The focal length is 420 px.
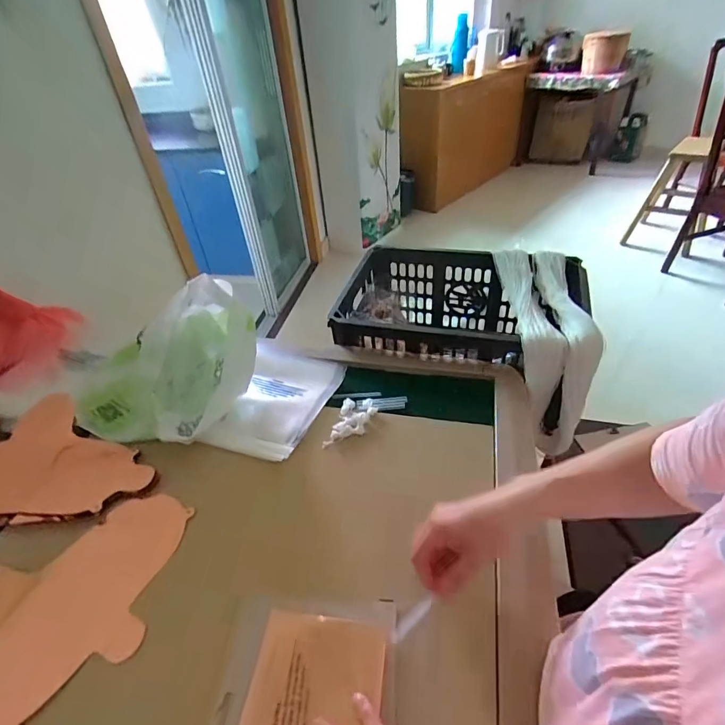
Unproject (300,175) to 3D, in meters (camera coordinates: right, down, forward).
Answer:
(-0.380, -1.140, 2.534)

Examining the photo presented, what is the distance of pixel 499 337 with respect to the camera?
0.670 metres

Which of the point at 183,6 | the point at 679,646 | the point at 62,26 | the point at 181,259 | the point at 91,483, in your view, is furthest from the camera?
the point at 183,6

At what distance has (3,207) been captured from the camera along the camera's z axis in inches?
43.57

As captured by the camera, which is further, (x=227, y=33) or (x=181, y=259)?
(x=227, y=33)

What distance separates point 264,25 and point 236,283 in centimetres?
137.7

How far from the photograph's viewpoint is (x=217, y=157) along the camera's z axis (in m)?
2.085

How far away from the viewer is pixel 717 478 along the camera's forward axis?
0.964 ft

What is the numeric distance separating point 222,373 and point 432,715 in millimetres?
517

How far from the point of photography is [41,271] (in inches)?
45.90

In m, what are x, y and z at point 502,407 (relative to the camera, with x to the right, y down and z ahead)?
(0.245, 0.080, 0.729)

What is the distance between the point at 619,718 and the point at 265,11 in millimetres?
2940

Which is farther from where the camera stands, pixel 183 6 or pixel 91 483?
pixel 183 6

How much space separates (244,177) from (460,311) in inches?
61.44

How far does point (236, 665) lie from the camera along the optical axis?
38.9 centimetres

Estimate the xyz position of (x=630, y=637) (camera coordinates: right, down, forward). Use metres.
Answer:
(0.163, 0.167, 0.253)

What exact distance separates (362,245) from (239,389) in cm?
231.2

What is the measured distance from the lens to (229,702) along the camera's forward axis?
369 millimetres

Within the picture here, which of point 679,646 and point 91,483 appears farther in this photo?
point 91,483

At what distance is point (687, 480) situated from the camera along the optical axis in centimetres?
31.7

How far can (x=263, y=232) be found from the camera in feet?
7.255

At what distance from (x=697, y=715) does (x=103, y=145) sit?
1.512m

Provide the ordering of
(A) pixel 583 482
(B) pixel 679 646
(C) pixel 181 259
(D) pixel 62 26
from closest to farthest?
1. (B) pixel 679 646
2. (A) pixel 583 482
3. (D) pixel 62 26
4. (C) pixel 181 259
